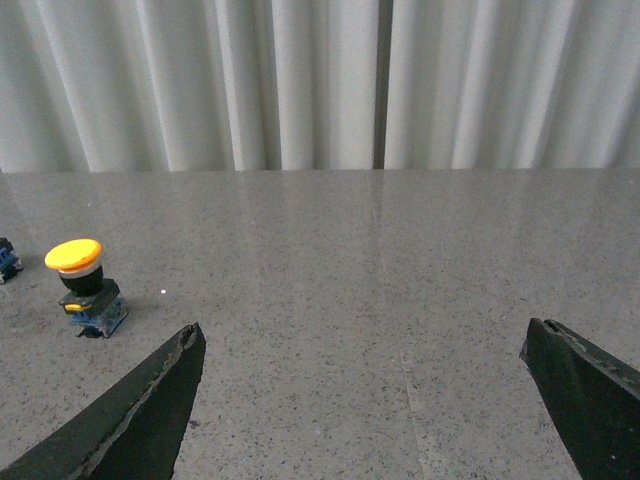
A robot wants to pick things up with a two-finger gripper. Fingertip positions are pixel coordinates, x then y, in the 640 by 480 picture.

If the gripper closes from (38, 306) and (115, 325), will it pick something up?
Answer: No

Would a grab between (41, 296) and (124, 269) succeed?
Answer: Yes

